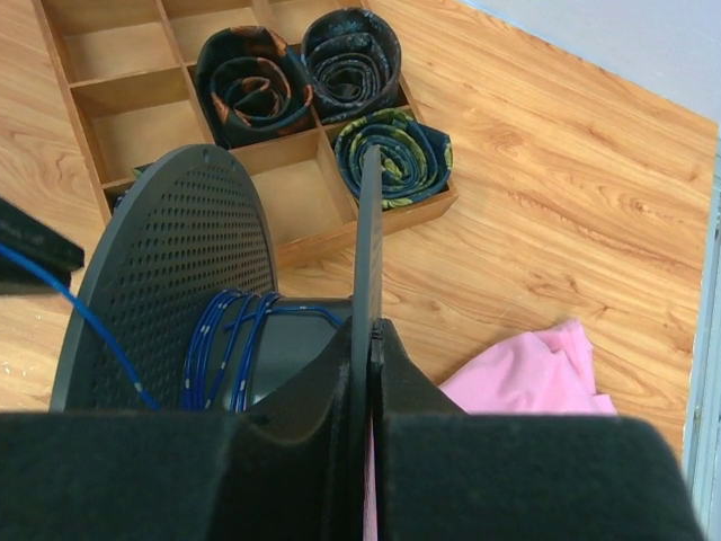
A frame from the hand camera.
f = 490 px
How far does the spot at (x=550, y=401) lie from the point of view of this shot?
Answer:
Somewhere near 38.2 cm.
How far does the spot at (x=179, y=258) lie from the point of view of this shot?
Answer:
Somewhere near 15.7 cm.
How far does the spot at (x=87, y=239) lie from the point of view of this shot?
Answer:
Somewhere near 38.8 cm.
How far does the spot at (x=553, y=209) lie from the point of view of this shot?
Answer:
Somewhere near 46.6 cm.
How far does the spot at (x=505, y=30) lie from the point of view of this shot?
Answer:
Somewhere near 51.7 cm.
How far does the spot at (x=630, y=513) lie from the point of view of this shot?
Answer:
Somewhere near 2.8 cm.
